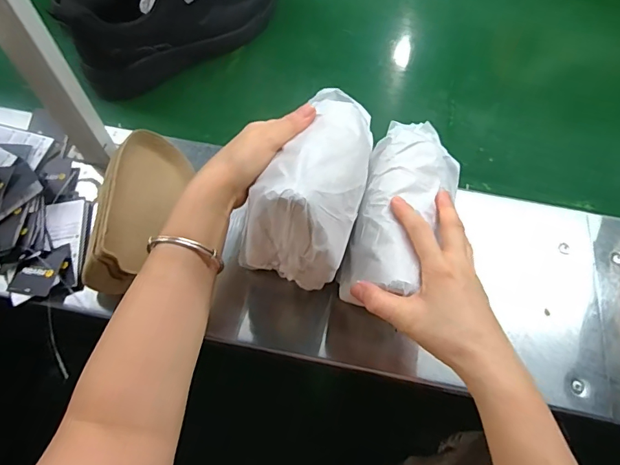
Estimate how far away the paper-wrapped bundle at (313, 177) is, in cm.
41.0
